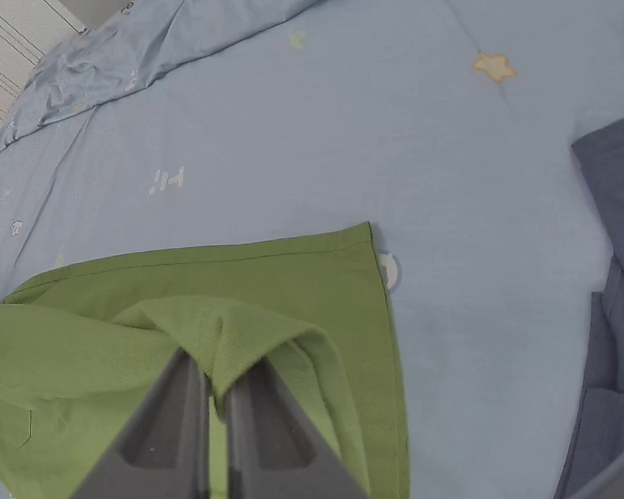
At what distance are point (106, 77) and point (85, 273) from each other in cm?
42.0

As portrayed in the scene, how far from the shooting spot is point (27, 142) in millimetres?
617

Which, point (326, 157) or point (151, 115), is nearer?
point (326, 157)

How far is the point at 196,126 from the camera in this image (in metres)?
0.341

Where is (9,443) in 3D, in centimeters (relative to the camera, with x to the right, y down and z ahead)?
(-26.4, 21.2, 20.6)

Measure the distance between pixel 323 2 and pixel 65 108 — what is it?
618 mm

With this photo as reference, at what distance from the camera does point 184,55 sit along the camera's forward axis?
39.8 centimetres

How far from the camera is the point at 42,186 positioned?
45.0cm

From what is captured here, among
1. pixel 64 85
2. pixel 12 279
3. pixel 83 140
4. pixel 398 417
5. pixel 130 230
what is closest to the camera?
pixel 398 417

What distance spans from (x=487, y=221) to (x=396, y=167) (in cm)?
7.4

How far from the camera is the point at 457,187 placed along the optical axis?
216 mm

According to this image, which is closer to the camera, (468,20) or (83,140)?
(468,20)

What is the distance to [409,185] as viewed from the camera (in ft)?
0.751

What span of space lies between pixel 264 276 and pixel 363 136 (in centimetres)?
13.5

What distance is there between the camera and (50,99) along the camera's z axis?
0.555 metres

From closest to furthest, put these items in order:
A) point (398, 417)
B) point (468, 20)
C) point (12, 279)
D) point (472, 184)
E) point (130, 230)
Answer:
point (398, 417)
point (472, 184)
point (468, 20)
point (130, 230)
point (12, 279)

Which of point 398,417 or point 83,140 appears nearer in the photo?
point 398,417

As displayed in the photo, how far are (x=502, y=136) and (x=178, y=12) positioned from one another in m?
0.477

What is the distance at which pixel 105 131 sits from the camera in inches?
16.97

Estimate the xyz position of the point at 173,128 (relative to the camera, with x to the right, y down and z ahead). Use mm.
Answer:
(-169, -149, 356)

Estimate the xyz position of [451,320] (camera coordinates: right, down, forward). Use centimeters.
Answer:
(8.1, 4.2, 19.2)

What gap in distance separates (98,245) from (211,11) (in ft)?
1.208

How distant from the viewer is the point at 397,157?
0.239 metres
